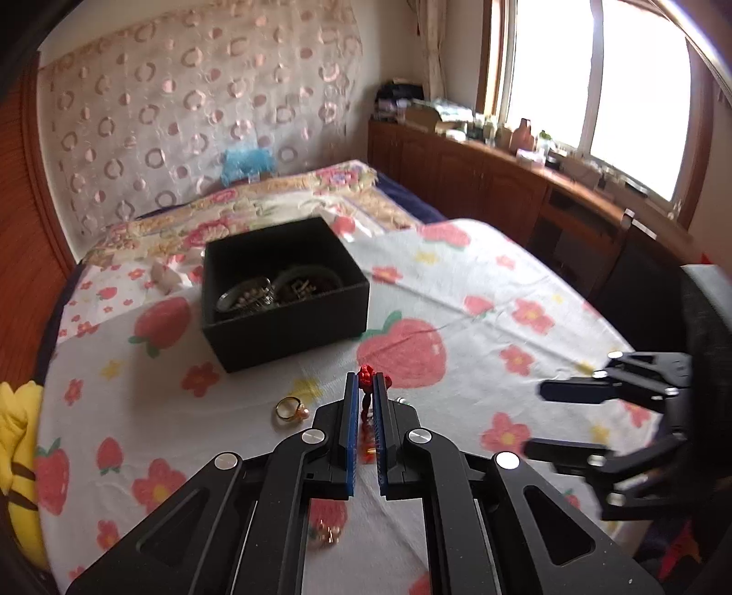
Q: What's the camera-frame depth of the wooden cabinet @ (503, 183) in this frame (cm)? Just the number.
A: 115.5
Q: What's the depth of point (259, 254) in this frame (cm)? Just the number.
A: 27.1
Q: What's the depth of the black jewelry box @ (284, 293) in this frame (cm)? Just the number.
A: 24.9
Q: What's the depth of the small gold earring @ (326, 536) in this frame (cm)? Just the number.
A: 12.4
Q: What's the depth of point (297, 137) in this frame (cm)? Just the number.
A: 166.9
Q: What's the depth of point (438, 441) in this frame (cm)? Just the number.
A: 7.5
